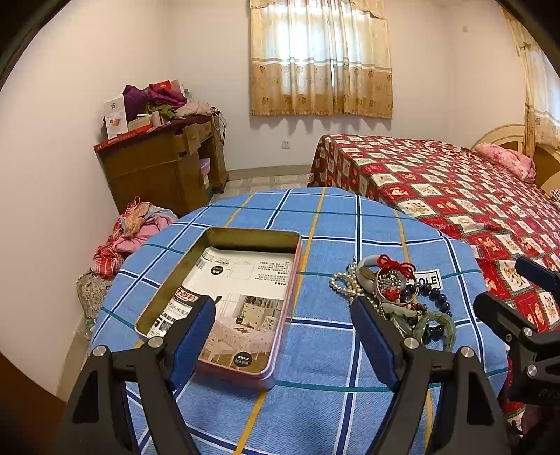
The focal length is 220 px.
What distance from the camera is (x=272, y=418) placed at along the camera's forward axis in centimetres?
14.0

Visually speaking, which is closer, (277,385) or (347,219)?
(277,385)

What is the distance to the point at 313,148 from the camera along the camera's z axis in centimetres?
214.2

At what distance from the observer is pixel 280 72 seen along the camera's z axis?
1577mm

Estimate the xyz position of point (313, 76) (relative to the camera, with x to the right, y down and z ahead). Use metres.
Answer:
(0.291, -1.573, 1.596)

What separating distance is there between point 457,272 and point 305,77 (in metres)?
2.12

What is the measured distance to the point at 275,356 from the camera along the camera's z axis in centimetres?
15.9

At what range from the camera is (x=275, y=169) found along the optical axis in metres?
2.26

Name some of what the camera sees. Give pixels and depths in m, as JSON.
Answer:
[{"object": "open pink tin", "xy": [230, 300], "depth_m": 0.259}]

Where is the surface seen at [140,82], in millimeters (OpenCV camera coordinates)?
(-1166, -1305, 1111)

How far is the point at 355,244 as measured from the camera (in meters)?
0.33

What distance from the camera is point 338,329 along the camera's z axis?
0.22m

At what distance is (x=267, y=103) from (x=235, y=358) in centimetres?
214.3

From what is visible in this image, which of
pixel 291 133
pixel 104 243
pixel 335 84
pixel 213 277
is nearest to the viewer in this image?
pixel 213 277

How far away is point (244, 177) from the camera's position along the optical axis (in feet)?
7.48

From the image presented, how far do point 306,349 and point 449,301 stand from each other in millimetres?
197

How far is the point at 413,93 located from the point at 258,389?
2.74 meters

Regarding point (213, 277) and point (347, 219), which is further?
point (347, 219)
